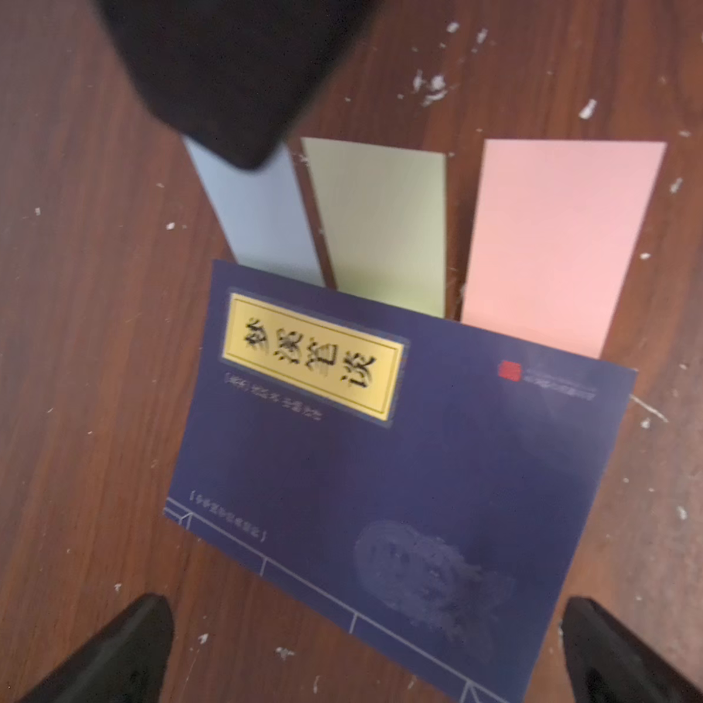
Find: distance between gripper tips and the pink note at (563, 194).
Answer:
0.148 m.
